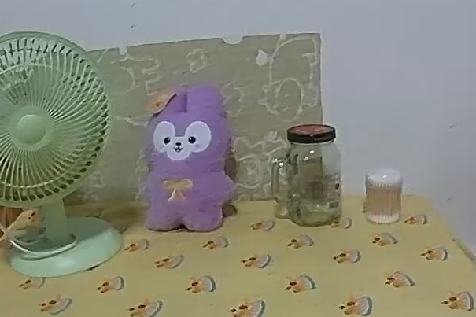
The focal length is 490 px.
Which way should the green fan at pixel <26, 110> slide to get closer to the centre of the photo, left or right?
right

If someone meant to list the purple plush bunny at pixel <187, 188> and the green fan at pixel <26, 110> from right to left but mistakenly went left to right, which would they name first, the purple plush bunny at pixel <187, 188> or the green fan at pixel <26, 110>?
the green fan

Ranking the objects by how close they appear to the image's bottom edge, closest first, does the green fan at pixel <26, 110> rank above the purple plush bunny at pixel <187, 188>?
no

